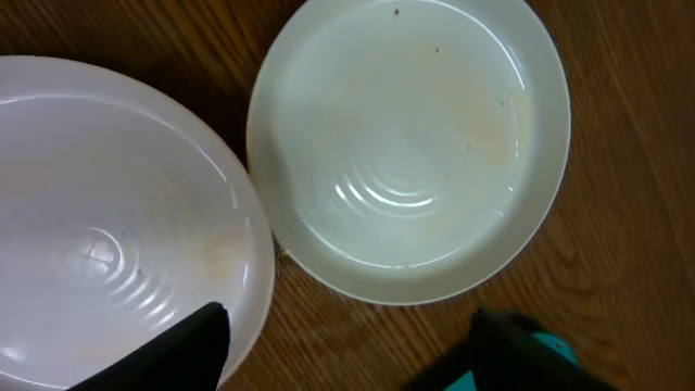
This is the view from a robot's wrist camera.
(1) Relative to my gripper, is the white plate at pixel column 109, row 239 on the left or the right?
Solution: left
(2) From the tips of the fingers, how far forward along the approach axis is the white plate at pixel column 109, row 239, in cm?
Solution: 8.2 centimeters
